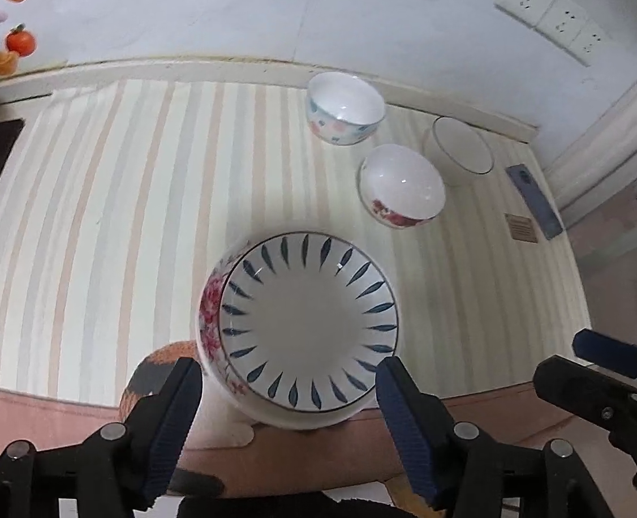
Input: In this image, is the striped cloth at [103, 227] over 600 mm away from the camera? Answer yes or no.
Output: No
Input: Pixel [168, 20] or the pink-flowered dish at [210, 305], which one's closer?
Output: The pink-flowered dish at [210, 305] sits closer.
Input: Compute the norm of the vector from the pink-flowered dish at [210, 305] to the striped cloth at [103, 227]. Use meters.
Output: 0.174 m
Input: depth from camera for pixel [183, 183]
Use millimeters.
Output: The camera is 396 mm from pixel [183, 183].
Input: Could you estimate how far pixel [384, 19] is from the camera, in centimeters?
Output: About 41.8 cm from the camera.
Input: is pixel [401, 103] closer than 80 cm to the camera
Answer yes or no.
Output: Yes
